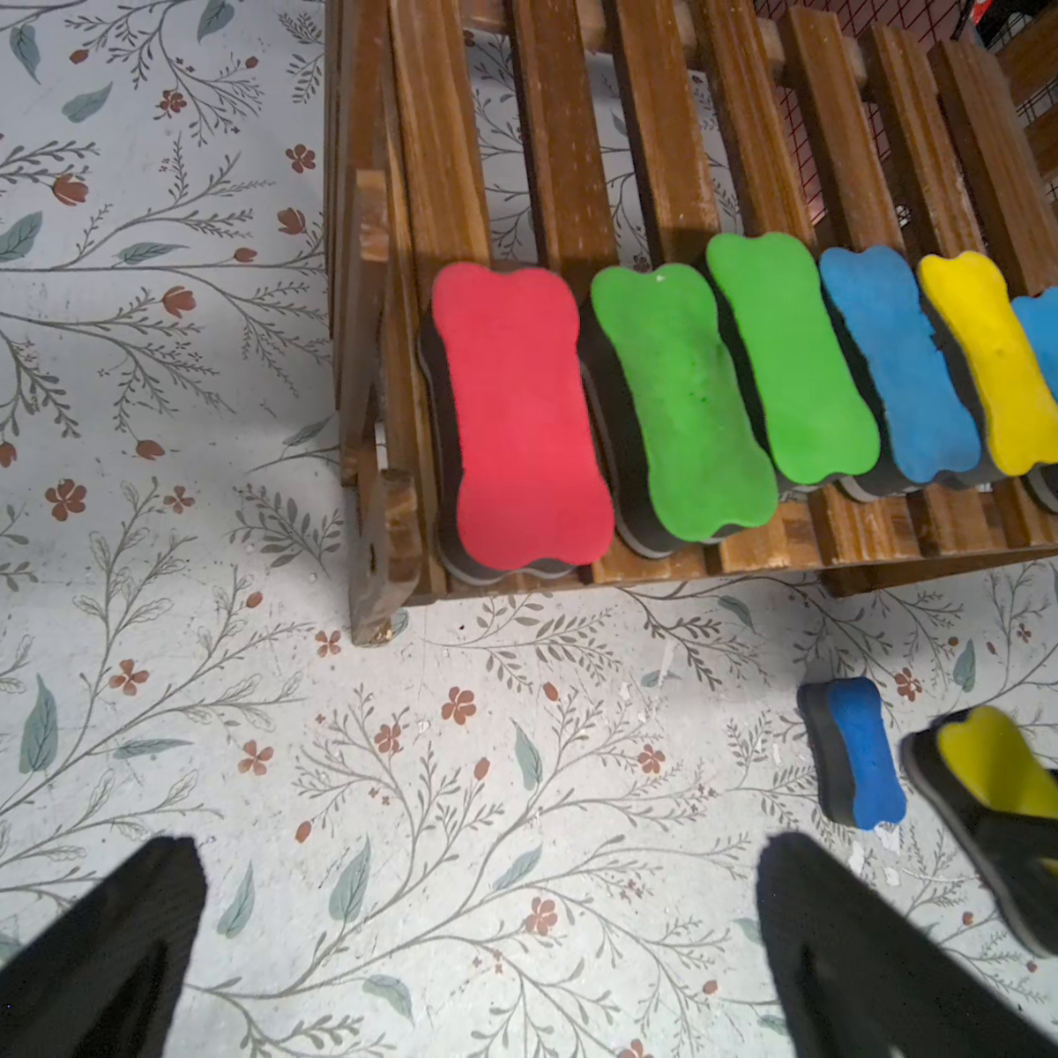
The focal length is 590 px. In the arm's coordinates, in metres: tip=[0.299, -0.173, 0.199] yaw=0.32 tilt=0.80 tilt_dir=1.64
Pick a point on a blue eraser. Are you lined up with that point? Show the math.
Blue eraser: at (858, 749)
Spot straight below the gripper: (365, 774)
Gap right in the image: about 0.252 m
Gap up in the image: about 0.009 m
Image right, in the arm's axes = (cos(yaw), sin(yaw)) = (cos(0.32), sin(0.32)) = (0.949, 0.315)
Image up, in the arm's axes = (-sin(yaw), cos(yaw)) = (-0.315, 0.949)
Move = gap right * image right + gap up * image up = 0.252 * (0.949, 0.315) + 0.009 * (-0.315, 0.949) = (0.236, 0.088) m
New position = tip + move = (0.299, -0.173) + (0.236, 0.088) = (0.535, -0.085) m
Length of the move = sqrt(0.236^2 + 0.088^2) = 0.252 m
Lined up (within 0.02 m)? 0.252 >= 0.02, so no
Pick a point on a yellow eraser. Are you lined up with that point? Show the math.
Yellow eraser: at (1009, 768)
Spot straight below the gripper: (365, 774)
Gap right in the image: about 0.193 m
Gap up in the image: about 0.008 m
Image right, in the arm's axes = (cos(yaw), sin(yaw)) = (cos(0.32), sin(0.32)) = (0.949, 0.315)
Image up, in the arm's axes = (-sin(yaw), cos(yaw)) = (-0.315, 0.949)
Move = gap right * image right + gap up * image up = 0.193 * (0.949, 0.315) + 0.008 * (-0.315, 0.949) = (0.181, 0.068) m
New position = tip + move = (0.299, -0.173) + (0.181, 0.068) = (0.480, -0.105) m
Length of the move = sqrt(0.181^2 + 0.068^2) = 0.193 m
Lined up (within 0.02 m)? 0.193 >= 0.02, so no
